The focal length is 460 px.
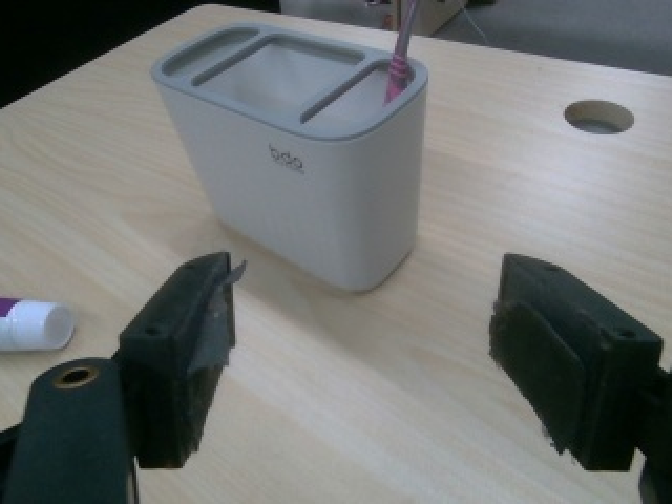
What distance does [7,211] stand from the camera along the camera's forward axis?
36.5 cm

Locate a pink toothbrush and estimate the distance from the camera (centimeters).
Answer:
[400, 49], 22.1 centimeters

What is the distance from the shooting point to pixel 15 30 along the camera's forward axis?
0.787 m

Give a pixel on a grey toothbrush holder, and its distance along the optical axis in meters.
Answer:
[299, 148], 0.198 meters

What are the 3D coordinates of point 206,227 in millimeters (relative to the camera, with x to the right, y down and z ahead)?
(-94, -17, 327)

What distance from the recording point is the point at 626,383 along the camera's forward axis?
69 millimetres

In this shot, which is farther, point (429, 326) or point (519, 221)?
point (519, 221)

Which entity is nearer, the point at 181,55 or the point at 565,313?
the point at 565,313

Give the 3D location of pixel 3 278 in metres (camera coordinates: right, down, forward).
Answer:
(-0.236, 0.019, 0.313)

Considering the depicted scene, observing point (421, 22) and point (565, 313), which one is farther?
point (421, 22)

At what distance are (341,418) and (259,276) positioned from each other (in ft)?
0.351

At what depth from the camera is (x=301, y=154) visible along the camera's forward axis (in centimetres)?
20.1

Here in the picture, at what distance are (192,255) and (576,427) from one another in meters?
0.274

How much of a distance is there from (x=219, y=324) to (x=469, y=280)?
0.691 feet

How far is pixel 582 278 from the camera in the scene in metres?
0.264

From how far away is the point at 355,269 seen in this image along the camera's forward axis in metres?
0.253

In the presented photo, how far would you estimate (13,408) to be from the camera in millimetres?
244

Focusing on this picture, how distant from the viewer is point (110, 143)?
417 mm

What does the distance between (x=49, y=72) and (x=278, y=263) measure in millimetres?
843
